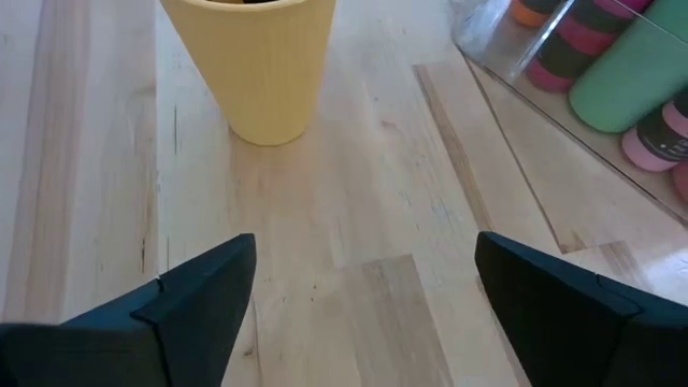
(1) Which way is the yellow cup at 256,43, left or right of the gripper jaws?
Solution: My answer: left.
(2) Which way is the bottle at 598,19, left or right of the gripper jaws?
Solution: My answer: right.
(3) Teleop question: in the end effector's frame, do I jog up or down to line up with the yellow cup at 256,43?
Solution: It's up in the gripper's frame.
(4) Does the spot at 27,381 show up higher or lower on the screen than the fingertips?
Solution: In the image, the spot at 27,381 appears lower than the fingertips.
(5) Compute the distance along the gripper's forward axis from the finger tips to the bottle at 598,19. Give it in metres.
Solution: Close to 0.131 metres.
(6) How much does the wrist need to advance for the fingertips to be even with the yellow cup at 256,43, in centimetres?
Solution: 5.0 centimetres forward.
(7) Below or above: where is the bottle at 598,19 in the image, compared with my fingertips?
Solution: The bottle at 598,19 appears above the fingertips in the image.
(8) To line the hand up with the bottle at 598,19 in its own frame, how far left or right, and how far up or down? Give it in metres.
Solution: It's 0.139 metres right and 0.079 metres up in the gripper's frame.
